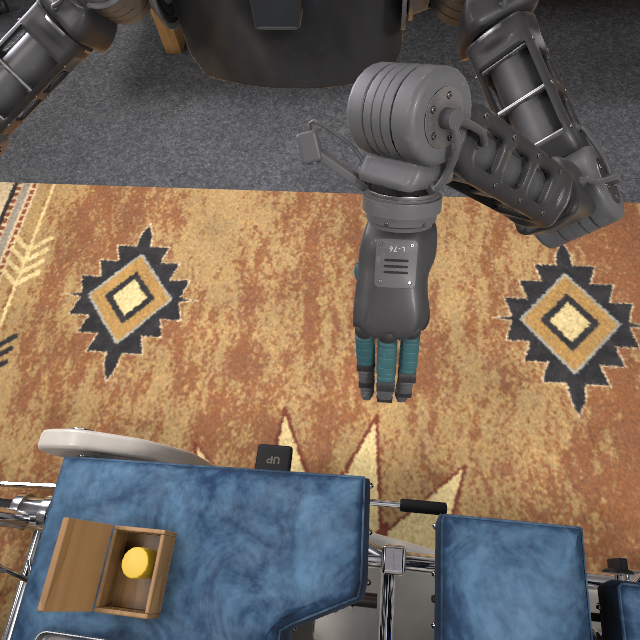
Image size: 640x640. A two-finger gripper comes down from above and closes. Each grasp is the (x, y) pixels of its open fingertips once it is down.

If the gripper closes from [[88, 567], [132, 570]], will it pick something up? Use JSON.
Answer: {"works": false, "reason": "finger_hits_object"}

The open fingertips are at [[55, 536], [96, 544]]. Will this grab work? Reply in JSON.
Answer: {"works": true}

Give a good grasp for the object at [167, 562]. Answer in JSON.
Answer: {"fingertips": [[134, 630], [141, 597]]}

